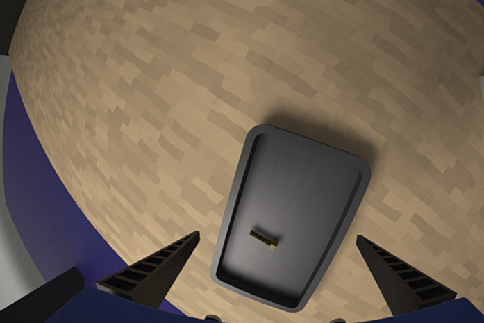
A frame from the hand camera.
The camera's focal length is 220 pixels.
the tray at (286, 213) or point (307, 50) nearest fingertips	tray
side shift to align with the bolt (metres)	left by 0.012
shift to point the jaws at point (280, 103) (metres)	right by 0.001 and up by 0.088
Image-frame vertical shift to point the jaws at point (307, 10)	up
point (307, 10) side relative to gripper (left/right)	right
approach-axis distance from the fingertips to the bolt (metres)	0.055
